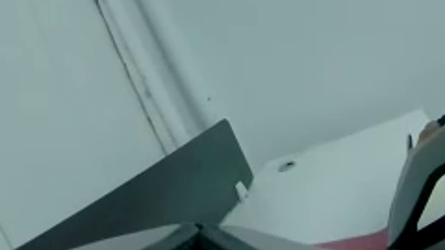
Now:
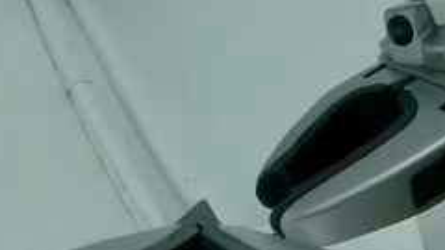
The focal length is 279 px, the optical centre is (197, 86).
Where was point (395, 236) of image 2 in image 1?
hidden
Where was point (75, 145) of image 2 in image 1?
[101, 50]
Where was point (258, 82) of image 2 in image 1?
[289, 9]
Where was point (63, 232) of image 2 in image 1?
[85, 132]
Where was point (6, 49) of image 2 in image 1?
out of view
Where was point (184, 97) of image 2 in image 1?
[211, 19]
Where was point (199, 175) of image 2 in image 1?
[222, 96]
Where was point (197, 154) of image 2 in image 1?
[219, 78]
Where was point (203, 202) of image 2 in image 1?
[225, 121]
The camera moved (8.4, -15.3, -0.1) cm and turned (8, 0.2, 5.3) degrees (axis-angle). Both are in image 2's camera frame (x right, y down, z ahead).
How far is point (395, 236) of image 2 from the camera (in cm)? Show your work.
Match in image 1: hidden, so can't triangulate
Depth by eye ≈ 51.5 cm
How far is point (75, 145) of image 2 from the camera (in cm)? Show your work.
Match in image 1: (101, 50)
Lens distortion: too large to triangulate
Depth by eye ≈ 83.5 cm
